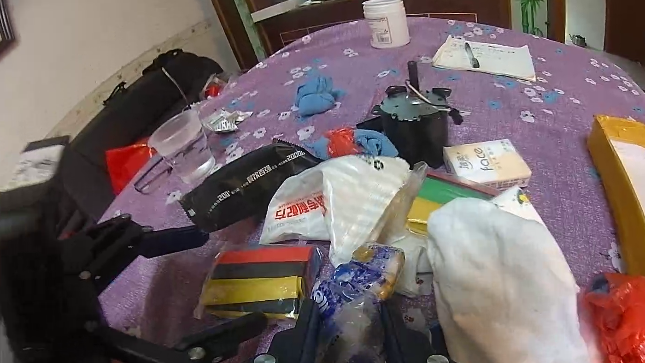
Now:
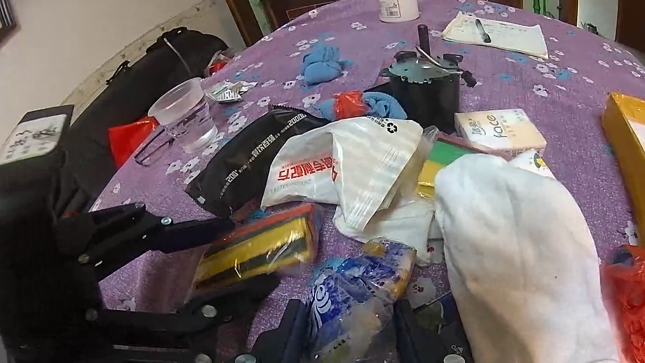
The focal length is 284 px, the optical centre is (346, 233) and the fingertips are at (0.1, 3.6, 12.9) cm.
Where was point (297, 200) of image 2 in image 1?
[293, 239]
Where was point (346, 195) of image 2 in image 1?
[335, 230]
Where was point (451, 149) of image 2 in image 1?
[439, 185]
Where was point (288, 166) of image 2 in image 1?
[285, 206]
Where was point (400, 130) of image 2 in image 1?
[387, 166]
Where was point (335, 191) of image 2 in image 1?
[326, 228]
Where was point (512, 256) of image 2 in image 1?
[496, 292]
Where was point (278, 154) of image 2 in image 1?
[276, 193]
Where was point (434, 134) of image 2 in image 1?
[423, 171]
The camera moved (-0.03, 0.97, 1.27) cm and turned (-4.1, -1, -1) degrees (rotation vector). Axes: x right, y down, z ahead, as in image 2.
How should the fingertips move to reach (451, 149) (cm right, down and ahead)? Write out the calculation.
In image 1: (439, 185)
Lens distortion: too large to triangulate
Depth by eye ≈ 17.2 cm
Right of the camera ≈ 6.9 cm
Down from the camera ≈ -5.5 cm
Offset = (right, down, depth) − fingertips = (6.9, -5.5, 17.2) − (0.1, 3.6, 12.9) = (6.8, -9.1, 4.3) cm
If I closed now, would that point be between the fingertips? no
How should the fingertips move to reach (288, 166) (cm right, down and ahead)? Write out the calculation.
In image 1: (285, 206)
Lens distortion: too large to triangulate
Depth by eye ≈ 19.3 cm
Right of the camera ≈ -4.0 cm
Down from the camera ≈ -4.7 cm
Offset = (right, down, depth) − fingertips = (-4.0, -4.7, 19.3) − (0.1, 3.6, 12.9) = (-4.1, -8.3, 6.4) cm
If I closed now, would that point be between the fingertips? no
